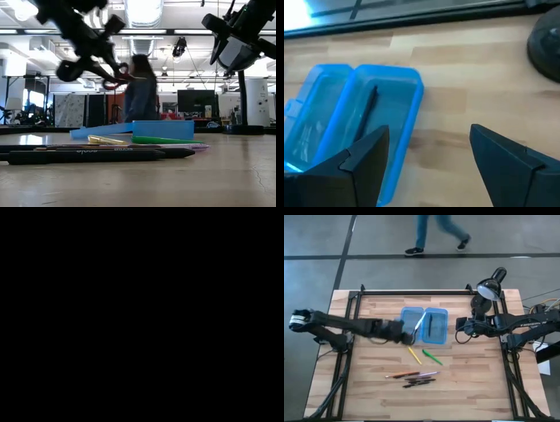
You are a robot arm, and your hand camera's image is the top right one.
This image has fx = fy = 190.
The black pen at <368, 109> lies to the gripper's left.
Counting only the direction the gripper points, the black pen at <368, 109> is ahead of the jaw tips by 8.6 in.
